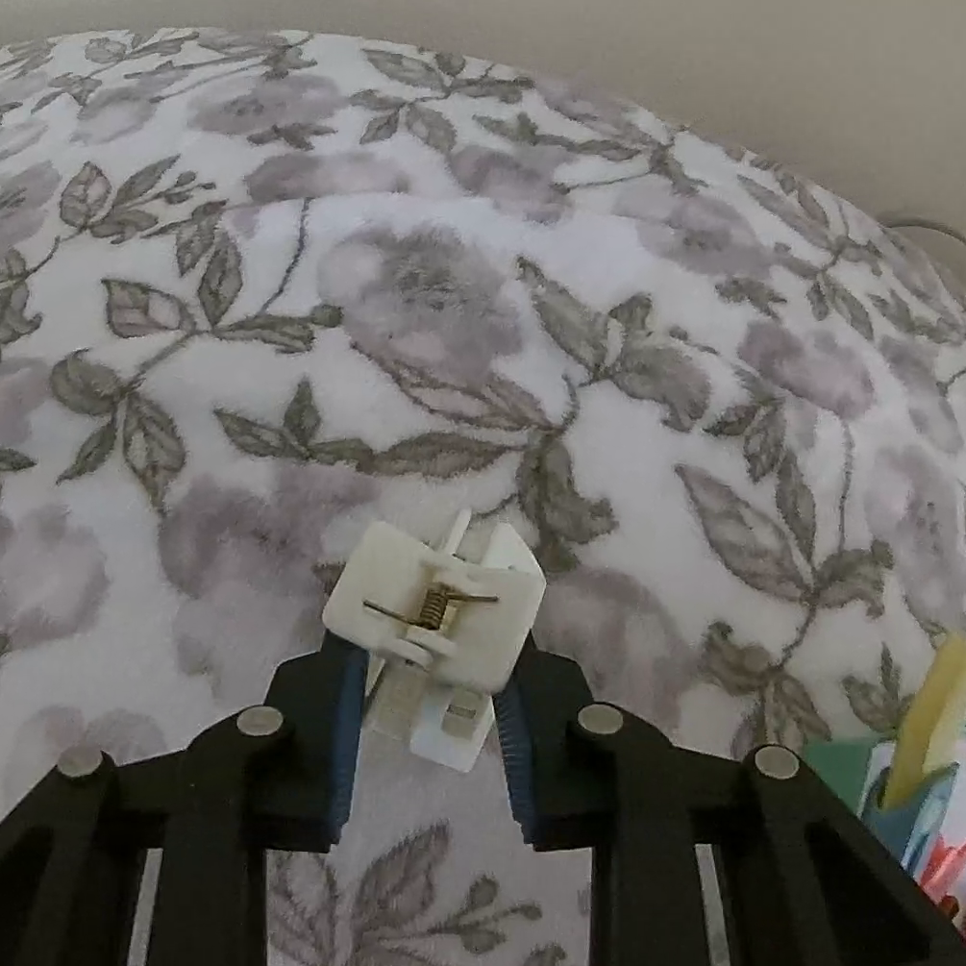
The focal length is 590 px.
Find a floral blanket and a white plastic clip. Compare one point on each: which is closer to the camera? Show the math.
Floral blanket: pixel (40, 394), depth ~ 15.9 cm
White plastic clip: pixel (441, 624), depth ~ 10.2 cm
Compare the depths: 10.2 < 15.9
Closer: white plastic clip
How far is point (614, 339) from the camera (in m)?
0.189
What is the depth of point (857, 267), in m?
0.232
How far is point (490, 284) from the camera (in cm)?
19.7
